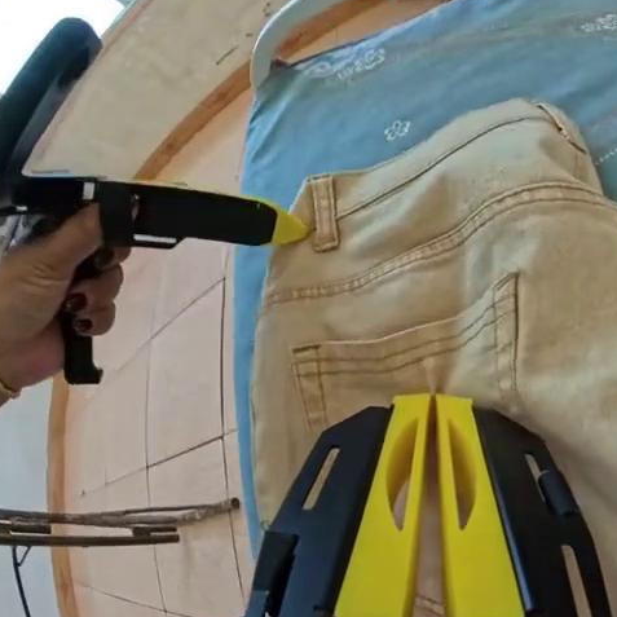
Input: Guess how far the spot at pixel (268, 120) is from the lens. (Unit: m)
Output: 0.394 meters
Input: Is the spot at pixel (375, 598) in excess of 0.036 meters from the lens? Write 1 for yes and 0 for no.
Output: 1
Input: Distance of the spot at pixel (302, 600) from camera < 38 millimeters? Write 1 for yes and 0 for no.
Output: 0
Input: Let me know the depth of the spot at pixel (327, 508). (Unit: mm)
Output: 73 millimeters
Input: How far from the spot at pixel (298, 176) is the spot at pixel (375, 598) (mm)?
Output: 313 millimeters
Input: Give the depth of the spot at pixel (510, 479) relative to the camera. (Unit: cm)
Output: 6.9 centimeters
